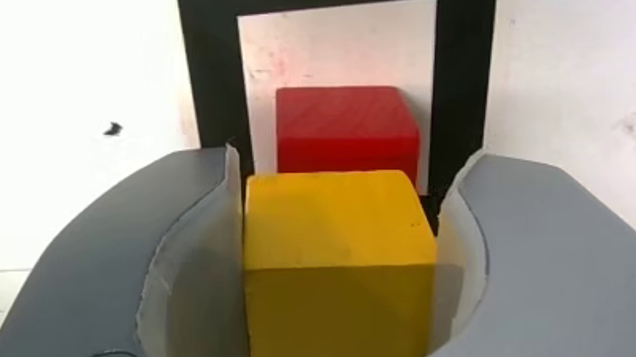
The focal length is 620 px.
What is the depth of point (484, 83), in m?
0.202
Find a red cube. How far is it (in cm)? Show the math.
Pixel: (346, 129)
Opposite edges: (276, 134), (419, 134)
Size in pixels = 419 - 276 = 143 px
True size ≈ 4.0 cm
Distance = focal length × true size / size in pixels = 620 × 4.0 / 143 = 17.3 cm
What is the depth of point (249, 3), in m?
0.193
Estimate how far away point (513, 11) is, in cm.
19.0
